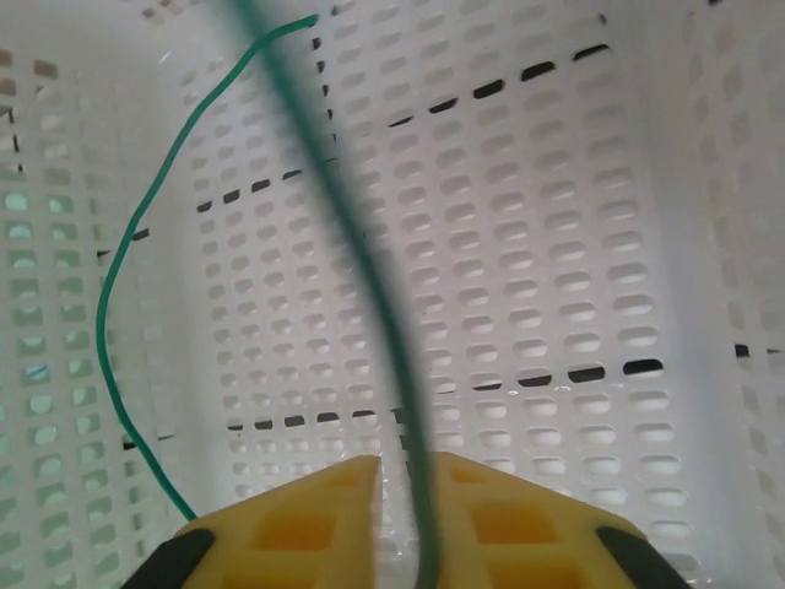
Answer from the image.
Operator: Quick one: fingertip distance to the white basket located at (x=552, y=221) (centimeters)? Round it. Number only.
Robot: 10
